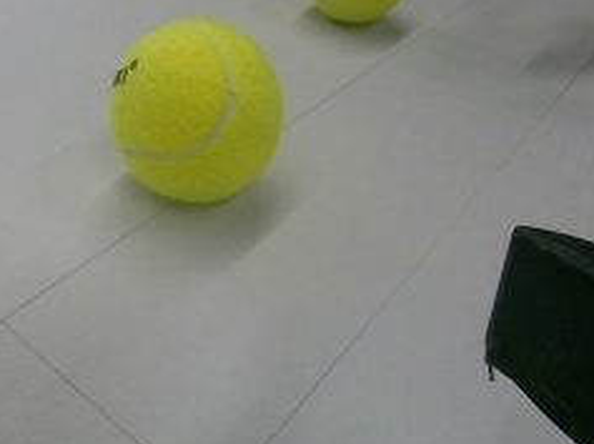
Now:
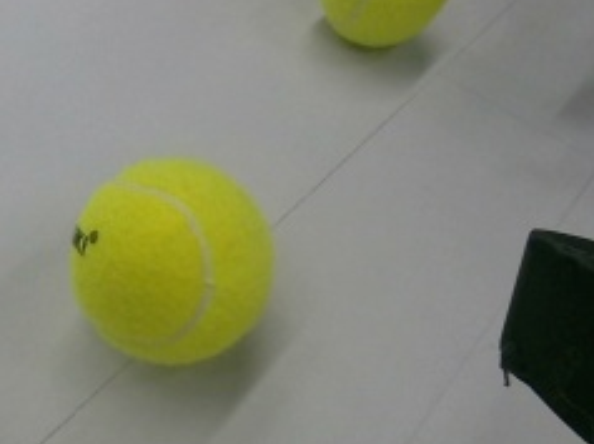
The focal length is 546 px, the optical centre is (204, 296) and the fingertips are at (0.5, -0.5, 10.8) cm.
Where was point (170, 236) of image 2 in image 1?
[200, 51]
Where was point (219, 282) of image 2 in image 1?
[240, 91]
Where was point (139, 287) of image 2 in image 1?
[173, 92]
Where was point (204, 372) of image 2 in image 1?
[223, 219]
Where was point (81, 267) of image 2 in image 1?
[122, 91]
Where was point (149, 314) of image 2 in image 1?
[181, 118]
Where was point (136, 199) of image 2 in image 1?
[169, 30]
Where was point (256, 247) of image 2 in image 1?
[269, 77]
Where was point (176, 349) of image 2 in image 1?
[205, 157]
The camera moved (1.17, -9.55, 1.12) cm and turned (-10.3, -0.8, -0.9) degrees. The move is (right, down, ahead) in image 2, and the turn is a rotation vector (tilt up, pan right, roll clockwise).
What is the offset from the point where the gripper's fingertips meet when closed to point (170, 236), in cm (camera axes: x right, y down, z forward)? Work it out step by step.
Same point in image 1: (200, 51)
Lens distortion: small
Without the rotation = (200, 51) rotated by (10.3, 0.8, 0.9) degrees = (213, -79)
Parallax in y = -79 - 236 = -315 px
Pixels from centre = -79 - 296 = -375 px
Depth = (focal length · move down - pixels from centre · move ahead) / parallax = (546 · (-9.55) - (-375) · 1.12) / (-315) = (-5214.3 - (-420)) / (-315) = -4794.3 / (-315) = 15.2 cm
Right of the camera = (x - centre x) · depth / focal length = (170 - 204) · 15.2 / 546 = -0.9 cm
Down from the camera = (y - centre y) · depth / focal length = (236 - 296) · 15.2 / 546 = -1.7 cm
Offset = (right, down, depth) - fingertips = (-0.9, -1.7, 15.2) - (0.5, -0.5, 10.8) = (-1.4, -1.2, 4.4) cm
Between the fingers? no
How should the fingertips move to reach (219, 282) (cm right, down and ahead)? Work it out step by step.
Same point in image 1: (240, 91)
Lens distortion: small
Without the rotation = (240, 91) rotated by (10.3, 0.8, 0.9) degrees = (256, -30)
Parallax in y = -30 - 282 = -312 px
Pixels from centre = -30 - 296 = -326 px
Depth = (focal length · move down - pixels from centre · move ahead) / parallax = (546 · (-9.55) - (-326) · 1.12) / (-312) = (-5214.3 - (-365.12)) / (-312) = -4849.18 / (-312) = 15.5 cm
Right of the camera = (x - centre x) · depth / focal length = (219 - 204) · 15.5 / 546 = 0.4 cm
Down from the camera = (y - centre y) · depth / focal length = (282 - 296) · 15.5 / 546 = -0.4 cm
Offset = (right, down, depth) - fingertips = (0.4, -0.4, 15.5) - (0.5, -0.5, 10.8) = (-0.1, 0.1, 4.7) cm
Between the fingers? no
